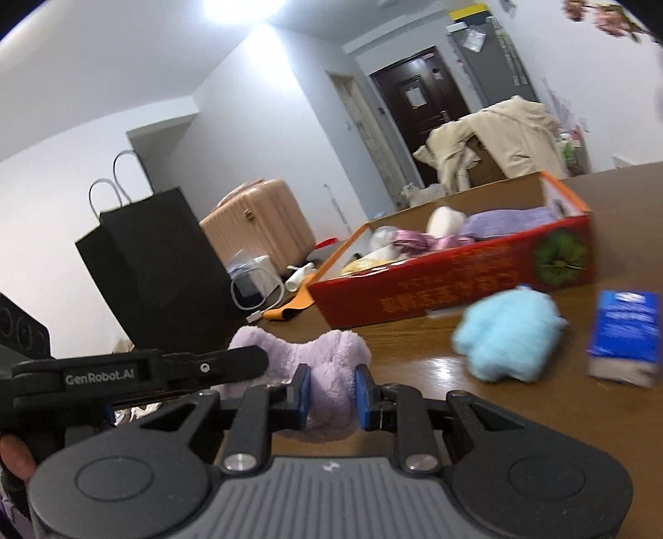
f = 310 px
Pixel (x=367, y=416) is at a depth of 9.6 centimeters.
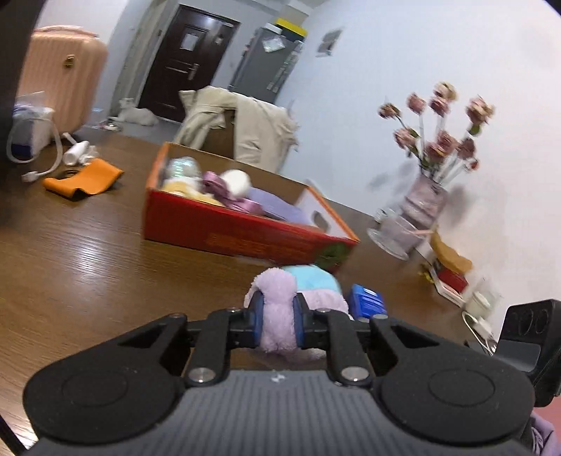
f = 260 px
Pixel (x=248, y=21) is at a depth of 337.5 centimeters.
